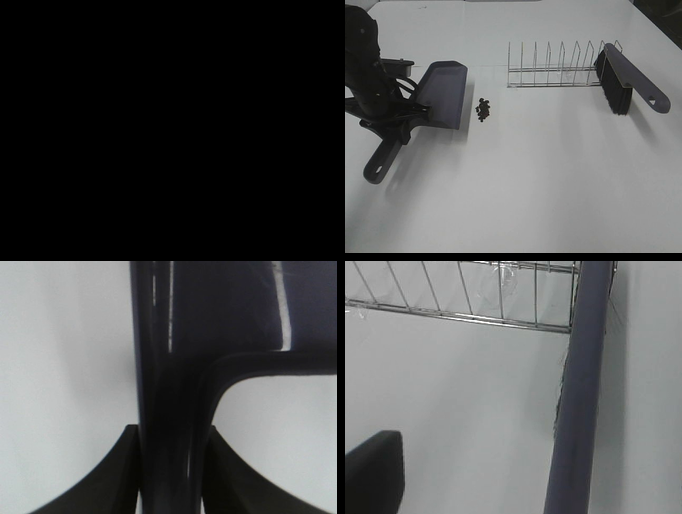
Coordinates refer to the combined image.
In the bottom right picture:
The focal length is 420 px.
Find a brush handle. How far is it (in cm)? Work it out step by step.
Location: (578, 397)
Edges: (560, 396), (598, 400)
Size in the image = √((598 - 560)² + (400 - 396)²) = 38 px
Real size ≈ 3.0 cm
Distance from the camera = focal length × real size / size in the image = 420 × 3.0 / 38 = 33.2 cm
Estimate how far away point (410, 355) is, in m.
0.46
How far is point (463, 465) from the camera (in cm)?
40.6
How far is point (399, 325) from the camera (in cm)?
47.5
